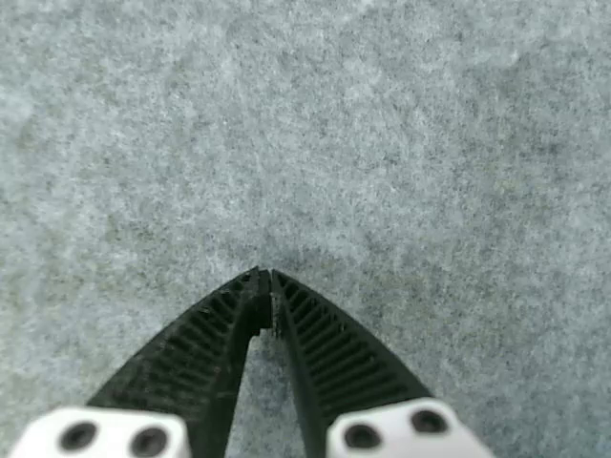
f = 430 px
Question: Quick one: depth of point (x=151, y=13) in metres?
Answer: 0.135 m

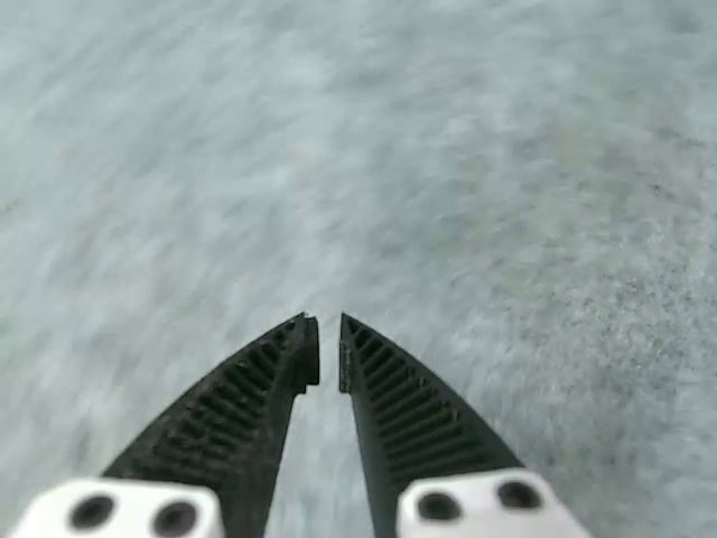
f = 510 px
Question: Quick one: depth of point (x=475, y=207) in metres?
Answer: 0.171 m

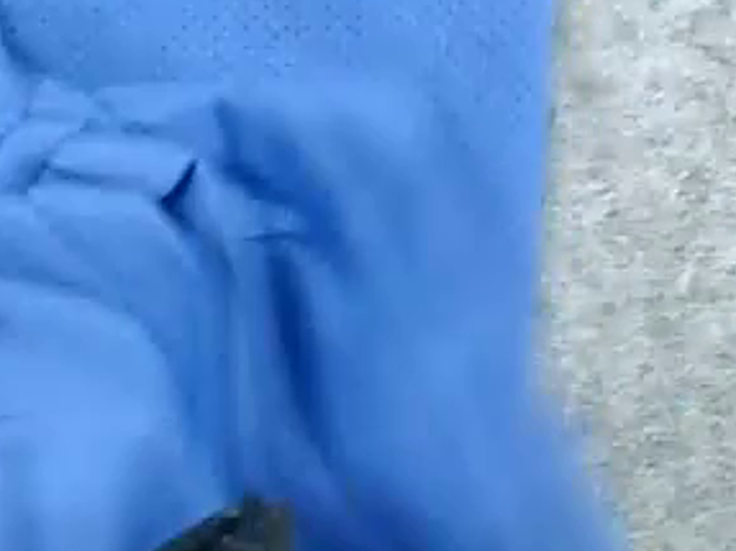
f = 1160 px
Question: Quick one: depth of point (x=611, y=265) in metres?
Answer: 0.181 m

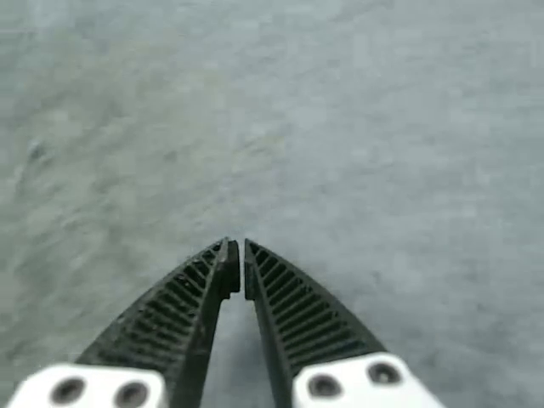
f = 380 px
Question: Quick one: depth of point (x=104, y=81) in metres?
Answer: 0.192 m

